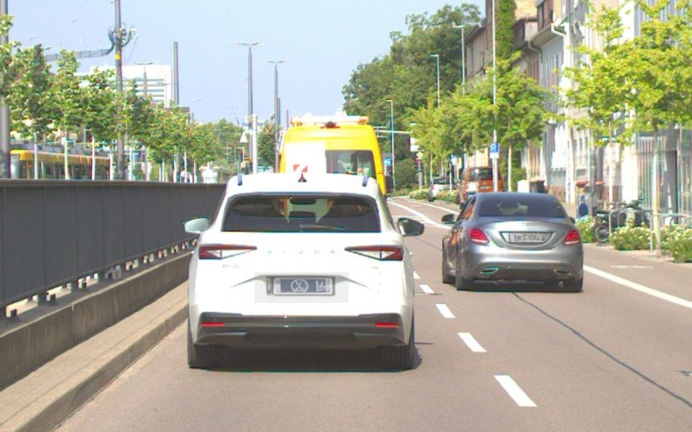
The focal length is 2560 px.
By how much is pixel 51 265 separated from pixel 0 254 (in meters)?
2.79

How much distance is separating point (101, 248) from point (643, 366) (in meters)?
5.06

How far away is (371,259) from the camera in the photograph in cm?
1951

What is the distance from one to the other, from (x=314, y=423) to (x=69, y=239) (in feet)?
17.1

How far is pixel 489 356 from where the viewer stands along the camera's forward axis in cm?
2245

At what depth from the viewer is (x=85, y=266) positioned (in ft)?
72.1

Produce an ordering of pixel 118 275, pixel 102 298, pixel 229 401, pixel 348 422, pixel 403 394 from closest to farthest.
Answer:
1. pixel 348 422
2. pixel 229 401
3. pixel 403 394
4. pixel 102 298
5. pixel 118 275

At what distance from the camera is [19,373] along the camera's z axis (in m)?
16.5

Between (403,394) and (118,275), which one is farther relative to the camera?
(118,275)

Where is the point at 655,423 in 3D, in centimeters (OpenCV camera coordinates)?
(197, 131, 1631)

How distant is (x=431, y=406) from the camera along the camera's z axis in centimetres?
1738

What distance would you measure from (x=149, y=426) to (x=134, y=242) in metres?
10.7

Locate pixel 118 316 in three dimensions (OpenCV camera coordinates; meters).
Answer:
(-2.03, 0.89, 22.83)

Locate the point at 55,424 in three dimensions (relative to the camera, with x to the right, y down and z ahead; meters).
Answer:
(-1.66, 1.19, 14.67)

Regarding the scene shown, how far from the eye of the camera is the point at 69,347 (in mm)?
19105

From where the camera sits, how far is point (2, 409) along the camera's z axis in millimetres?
15225

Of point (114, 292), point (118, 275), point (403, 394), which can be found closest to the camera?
point (403, 394)

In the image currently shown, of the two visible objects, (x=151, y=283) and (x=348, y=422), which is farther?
(x=151, y=283)

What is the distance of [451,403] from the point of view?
700 inches

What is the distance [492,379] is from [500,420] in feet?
11.3

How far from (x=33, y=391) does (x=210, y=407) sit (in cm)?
130

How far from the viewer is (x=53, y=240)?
781 inches
